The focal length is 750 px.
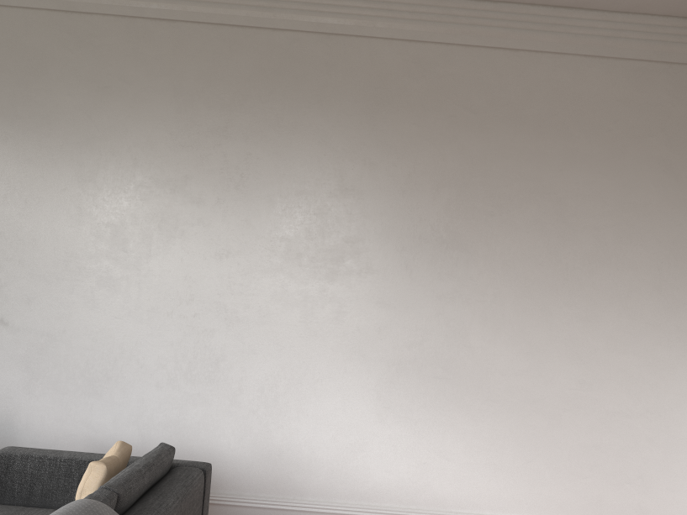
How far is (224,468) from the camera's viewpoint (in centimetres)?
533

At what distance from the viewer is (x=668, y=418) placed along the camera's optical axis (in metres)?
5.37

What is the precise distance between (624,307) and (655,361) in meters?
0.45

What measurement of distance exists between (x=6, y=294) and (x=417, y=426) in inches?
123

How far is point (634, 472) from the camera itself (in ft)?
17.5

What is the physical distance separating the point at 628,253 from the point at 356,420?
2337 millimetres

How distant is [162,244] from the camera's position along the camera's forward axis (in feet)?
17.9

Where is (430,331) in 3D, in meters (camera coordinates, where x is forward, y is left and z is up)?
(5.41, -0.64, -0.54)

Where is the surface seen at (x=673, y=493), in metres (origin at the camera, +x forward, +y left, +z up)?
(5.33, -2.39, -1.71)

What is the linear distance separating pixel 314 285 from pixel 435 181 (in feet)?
3.83

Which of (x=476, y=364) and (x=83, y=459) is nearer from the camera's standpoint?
(x=83, y=459)

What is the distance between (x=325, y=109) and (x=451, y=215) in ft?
3.96

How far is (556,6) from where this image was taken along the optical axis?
18.3ft

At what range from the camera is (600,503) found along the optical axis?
5323 millimetres

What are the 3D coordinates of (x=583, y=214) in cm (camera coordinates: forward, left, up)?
(549, -176, 31)

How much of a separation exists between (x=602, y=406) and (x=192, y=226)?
326 cm

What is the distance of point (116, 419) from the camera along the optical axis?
535cm

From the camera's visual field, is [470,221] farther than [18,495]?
Yes

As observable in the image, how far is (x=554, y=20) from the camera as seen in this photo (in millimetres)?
5561

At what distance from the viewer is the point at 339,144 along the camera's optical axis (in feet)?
18.1

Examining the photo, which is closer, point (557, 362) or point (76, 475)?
point (76, 475)
